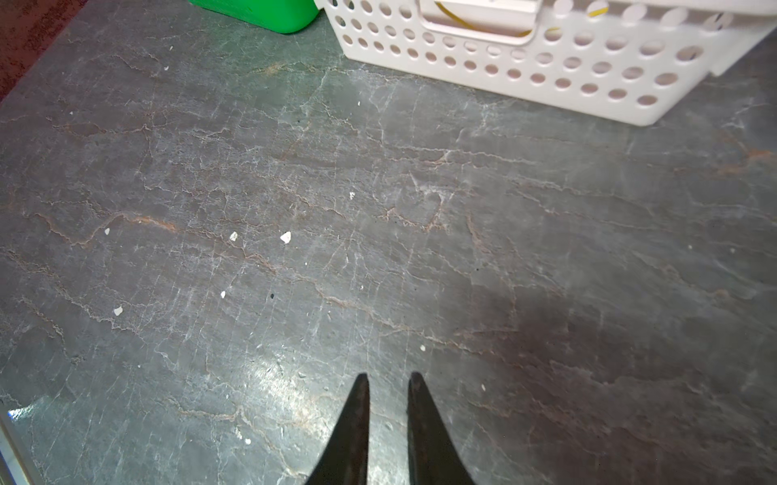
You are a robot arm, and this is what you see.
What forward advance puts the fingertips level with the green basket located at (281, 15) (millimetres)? About 245mm, forward only.
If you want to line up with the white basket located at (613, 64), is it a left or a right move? Confirmed: right.
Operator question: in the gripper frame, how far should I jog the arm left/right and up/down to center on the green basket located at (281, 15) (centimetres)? Move 9.6cm to the left and 14.6cm up.
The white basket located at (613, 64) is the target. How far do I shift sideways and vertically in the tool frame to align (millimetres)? Move 122mm to the right and 100mm up.
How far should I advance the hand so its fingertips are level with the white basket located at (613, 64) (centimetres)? Looks like 10.7cm.
